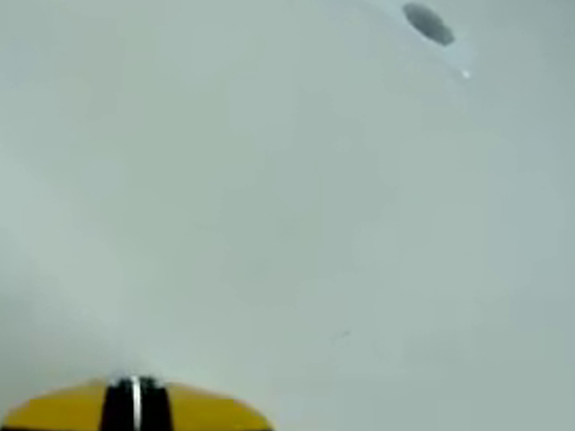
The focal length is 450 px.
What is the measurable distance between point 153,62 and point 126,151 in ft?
0.166

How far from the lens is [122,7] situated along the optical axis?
0.192 meters

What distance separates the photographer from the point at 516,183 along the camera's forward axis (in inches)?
9.04

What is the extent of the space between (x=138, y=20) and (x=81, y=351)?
154 mm

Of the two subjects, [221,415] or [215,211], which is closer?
[221,415]

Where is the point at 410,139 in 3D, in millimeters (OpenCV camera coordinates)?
(62, -35, 212)

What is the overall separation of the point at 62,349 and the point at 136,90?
4.22 inches

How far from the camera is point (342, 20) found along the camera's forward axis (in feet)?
0.799

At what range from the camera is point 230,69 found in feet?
0.634

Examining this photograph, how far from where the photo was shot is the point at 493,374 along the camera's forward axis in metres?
0.168

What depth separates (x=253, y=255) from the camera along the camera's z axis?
0.154m

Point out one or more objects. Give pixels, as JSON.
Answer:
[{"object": "pin", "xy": [138, 410]}]

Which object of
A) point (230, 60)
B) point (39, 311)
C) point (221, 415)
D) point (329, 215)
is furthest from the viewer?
point (230, 60)

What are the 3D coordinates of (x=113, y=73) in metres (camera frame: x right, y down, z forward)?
(-0.071, -0.060, 0.170)

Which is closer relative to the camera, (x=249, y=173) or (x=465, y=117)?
(x=249, y=173)

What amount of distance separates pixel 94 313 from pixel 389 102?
0.168m

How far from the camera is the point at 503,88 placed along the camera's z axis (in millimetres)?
276

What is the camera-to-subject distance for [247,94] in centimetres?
18.9
